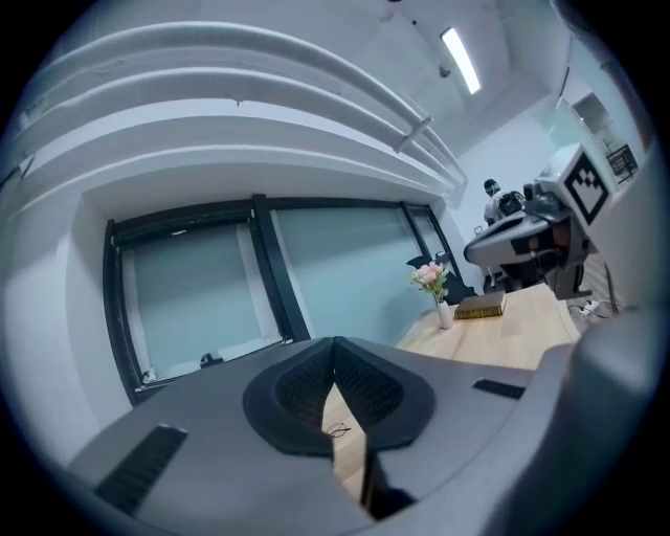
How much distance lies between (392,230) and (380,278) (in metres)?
0.628

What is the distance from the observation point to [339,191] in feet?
3.876

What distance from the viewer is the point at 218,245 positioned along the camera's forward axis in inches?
30.02

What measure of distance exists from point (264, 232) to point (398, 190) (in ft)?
4.517

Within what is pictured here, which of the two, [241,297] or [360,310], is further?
[360,310]

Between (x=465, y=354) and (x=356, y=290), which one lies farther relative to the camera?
(x=356, y=290)

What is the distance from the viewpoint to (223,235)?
79.0 centimetres

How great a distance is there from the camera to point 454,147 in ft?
7.454

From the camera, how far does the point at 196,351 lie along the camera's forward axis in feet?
1.844

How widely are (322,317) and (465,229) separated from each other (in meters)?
2.908

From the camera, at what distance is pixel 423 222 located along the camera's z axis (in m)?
2.123

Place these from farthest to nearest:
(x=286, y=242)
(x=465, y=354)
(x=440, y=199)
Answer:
(x=440, y=199)
(x=286, y=242)
(x=465, y=354)

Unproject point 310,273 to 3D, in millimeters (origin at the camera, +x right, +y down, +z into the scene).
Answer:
(-151, 61, 1000)

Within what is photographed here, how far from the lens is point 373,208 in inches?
62.33

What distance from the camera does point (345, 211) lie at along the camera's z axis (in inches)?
53.28

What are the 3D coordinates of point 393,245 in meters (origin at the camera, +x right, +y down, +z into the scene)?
(0.604, -0.193, 1.548)

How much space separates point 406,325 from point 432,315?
0.553 metres
